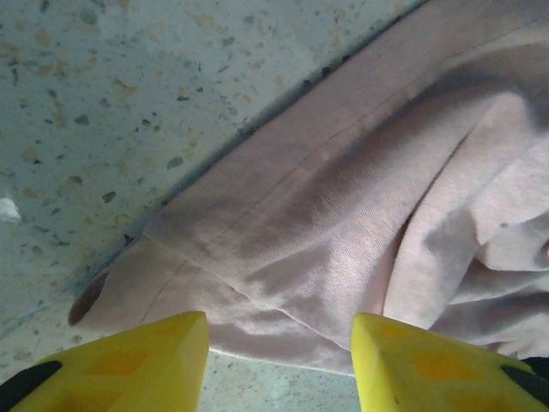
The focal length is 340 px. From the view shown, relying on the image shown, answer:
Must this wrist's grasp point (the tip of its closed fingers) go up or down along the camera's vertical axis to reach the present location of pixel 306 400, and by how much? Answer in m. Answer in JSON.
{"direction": "down", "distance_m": 0.102}

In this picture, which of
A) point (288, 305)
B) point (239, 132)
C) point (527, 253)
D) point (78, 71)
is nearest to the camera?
point (78, 71)

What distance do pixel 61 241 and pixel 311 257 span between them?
0.288ft

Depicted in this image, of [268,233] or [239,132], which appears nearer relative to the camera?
[239,132]

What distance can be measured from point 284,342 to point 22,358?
0.106 metres

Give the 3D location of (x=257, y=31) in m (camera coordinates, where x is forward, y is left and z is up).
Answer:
(0.080, 0.004, 0.042)

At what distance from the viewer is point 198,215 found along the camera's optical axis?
3.99 inches

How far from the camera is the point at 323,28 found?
87 mm

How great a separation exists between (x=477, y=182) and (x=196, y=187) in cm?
10.7

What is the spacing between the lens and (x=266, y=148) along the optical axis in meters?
0.099

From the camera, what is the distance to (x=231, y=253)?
11.5cm

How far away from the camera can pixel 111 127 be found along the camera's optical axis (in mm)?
76

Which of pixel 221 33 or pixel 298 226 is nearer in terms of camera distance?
pixel 221 33

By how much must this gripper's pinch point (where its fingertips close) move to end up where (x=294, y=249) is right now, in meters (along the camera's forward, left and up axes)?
(0.033, -0.006, 0.018)

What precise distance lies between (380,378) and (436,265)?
104 millimetres

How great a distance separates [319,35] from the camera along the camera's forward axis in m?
0.087

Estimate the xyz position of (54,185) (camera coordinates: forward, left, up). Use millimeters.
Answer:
(77, 51, 5)

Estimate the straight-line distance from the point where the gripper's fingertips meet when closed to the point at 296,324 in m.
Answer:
0.069

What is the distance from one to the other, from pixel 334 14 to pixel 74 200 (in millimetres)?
81

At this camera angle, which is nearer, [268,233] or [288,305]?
[268,233]

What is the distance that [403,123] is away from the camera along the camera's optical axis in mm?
117

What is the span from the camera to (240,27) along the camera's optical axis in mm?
77

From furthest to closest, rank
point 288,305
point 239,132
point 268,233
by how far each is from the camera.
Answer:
1. point 288,305
2. point 268,233
3. point 239,132

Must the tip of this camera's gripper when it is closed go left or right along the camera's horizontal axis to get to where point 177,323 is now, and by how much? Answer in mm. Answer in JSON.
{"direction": "left", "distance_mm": 25}

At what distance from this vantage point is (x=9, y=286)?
8.5cm

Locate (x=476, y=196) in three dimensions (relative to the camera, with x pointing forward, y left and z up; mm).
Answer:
(139, -85, 4)

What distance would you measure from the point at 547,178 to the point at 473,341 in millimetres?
163
